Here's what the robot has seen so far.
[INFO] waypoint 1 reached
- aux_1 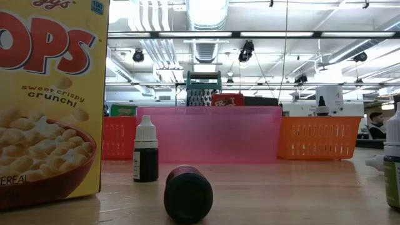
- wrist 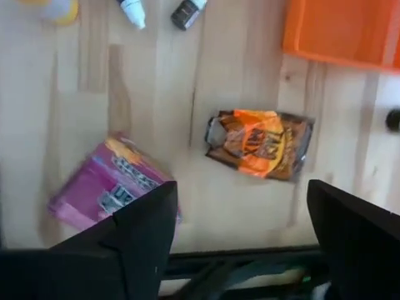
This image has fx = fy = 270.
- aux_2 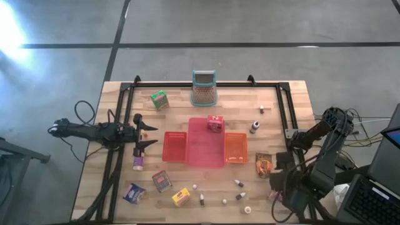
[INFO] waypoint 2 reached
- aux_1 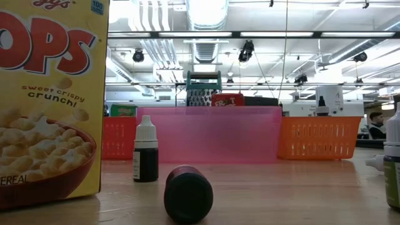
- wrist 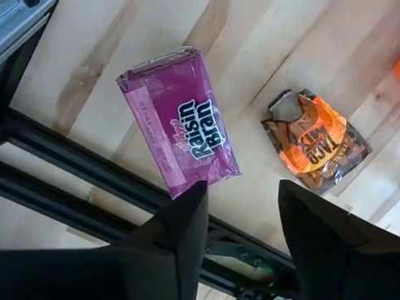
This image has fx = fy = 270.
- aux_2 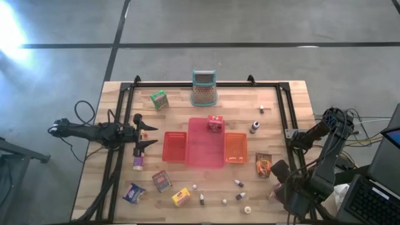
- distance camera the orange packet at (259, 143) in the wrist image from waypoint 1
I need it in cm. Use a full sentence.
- The camera is separated from the orange packet at (259, 143) in the wrist image from waypoint 1 by 29.4 cm.
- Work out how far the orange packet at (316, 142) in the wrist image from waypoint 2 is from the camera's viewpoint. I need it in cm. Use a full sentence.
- The orange packet at (316, 142) in the wrist image from waypoint 2 is at a depth of 26.7 cm.
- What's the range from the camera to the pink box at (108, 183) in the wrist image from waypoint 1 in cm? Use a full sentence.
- The pink box at (108, 183) in the wrist image from waypoint 1 sits 16.2 cm from the camera.
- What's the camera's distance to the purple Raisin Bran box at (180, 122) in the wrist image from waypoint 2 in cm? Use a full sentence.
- The range from the camera to the purple Raisin Bran box at (180, 122) in the wrist image from waypoint 2 is 13.3 cm.
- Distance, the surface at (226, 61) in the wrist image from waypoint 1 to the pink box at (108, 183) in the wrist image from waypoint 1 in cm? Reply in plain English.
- Straight-line distance, the surface at (226, 61) in the wrist image from waypoint 1 to the pink box at (108, 183) in the wrist image from waypoint 1: 18.2 cm.
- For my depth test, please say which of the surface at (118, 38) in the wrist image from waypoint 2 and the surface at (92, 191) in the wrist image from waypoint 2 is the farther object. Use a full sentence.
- Between the surface at (92, 191) in the wrist image from waypoint 2 and the surface at (118, 38) in the wrist image from waypoint 2, the one that lies farther from the camera is the surface at (92, 191) in the wrist image from waypoint 2.
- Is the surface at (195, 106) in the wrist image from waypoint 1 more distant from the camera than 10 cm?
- yes
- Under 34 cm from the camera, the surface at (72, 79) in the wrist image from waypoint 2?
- yes
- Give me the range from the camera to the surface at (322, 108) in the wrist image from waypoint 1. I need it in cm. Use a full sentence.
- Looking through the camera, the surface at (322, 108) in the wrist image from waypoint 1 is about 30.8 cm away.
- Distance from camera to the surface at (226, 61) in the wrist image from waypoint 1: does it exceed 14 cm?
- yes
